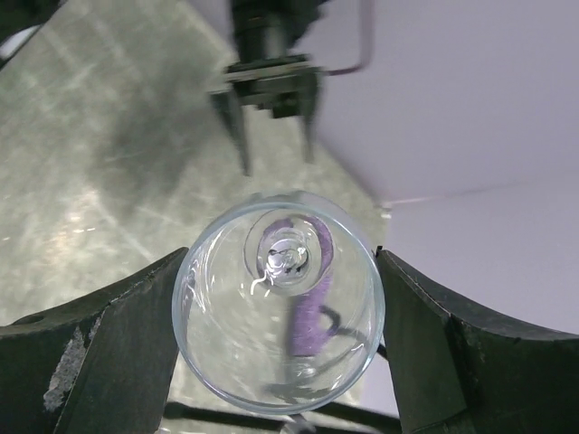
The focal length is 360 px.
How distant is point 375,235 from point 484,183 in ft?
0.821

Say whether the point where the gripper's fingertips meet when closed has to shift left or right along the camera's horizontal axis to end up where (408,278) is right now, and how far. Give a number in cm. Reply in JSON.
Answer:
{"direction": "right", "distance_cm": 4.0}

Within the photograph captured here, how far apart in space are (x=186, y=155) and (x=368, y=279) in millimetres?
394

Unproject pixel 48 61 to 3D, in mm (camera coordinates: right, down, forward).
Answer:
(-257, -159, 364)

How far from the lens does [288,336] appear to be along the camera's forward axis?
0.136 m

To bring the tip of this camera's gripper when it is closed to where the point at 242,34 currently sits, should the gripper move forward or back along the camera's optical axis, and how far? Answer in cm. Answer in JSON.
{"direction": "forward", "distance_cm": 19.0}

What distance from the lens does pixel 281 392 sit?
12.3 centimetres

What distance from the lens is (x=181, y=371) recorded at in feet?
1.382

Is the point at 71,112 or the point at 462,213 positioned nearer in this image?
the point at 71,112

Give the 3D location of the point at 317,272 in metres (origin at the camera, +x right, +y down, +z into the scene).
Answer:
(0.009, 0.023, 0.142)

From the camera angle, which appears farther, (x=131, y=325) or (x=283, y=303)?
(x=283, y=303)

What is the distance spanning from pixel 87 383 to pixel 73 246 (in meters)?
0.336

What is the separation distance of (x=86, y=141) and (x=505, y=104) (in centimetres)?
59.5

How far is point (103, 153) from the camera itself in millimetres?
392

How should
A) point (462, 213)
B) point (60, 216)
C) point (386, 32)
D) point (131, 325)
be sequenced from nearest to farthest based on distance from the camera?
point (131, 325)
point (60, 216)
point (386, 32)
point (462, 213)

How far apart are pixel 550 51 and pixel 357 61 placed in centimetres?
26.0

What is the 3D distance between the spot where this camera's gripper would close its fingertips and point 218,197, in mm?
368

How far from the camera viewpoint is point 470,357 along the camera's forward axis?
0.213ft

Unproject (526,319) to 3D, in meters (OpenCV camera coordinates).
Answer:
(0.382, 0.173, 0.584)

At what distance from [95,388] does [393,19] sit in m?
0.543

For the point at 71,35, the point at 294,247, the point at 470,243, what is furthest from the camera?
the point at 470,243

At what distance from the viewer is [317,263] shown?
141mm

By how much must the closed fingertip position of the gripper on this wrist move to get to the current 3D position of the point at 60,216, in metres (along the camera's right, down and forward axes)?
(-0.231, -0.017, 0.202)

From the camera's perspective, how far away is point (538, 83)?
20.36 inches

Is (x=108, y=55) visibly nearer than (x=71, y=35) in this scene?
No

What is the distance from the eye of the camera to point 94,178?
0.381 metres

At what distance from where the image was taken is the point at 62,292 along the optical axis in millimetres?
344
